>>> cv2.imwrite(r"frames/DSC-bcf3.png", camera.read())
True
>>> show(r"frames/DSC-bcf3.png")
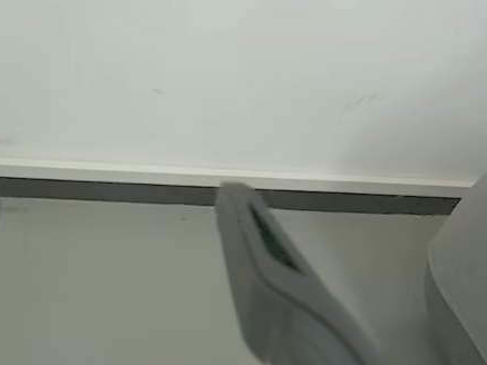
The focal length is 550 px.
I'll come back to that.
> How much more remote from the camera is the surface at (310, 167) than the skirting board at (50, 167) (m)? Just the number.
0.149
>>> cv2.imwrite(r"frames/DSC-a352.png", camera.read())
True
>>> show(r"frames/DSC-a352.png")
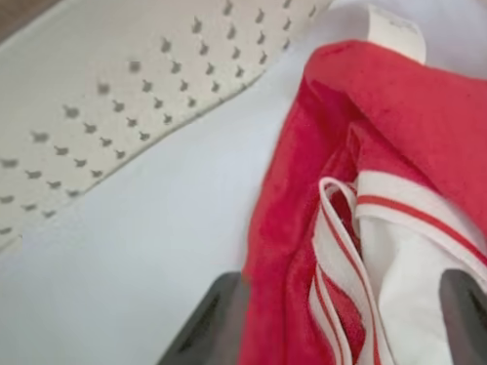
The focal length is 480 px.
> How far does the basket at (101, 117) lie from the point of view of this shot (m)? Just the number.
0.199
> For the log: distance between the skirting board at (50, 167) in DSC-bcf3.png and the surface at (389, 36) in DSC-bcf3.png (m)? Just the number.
0.484
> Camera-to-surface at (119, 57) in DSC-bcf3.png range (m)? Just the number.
0.668
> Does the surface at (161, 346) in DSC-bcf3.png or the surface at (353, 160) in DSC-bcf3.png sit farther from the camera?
surface at (353, 160) in DSC-bcf3.png
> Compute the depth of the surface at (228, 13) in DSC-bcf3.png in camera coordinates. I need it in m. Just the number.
0.674
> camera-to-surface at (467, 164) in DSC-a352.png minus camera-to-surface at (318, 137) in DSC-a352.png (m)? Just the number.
-0.037
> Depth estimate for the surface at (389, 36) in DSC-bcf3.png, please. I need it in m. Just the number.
0.763
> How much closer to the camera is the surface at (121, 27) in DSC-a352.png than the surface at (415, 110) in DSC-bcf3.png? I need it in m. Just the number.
0.688
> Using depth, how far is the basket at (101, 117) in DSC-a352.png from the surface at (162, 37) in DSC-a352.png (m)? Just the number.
0.039
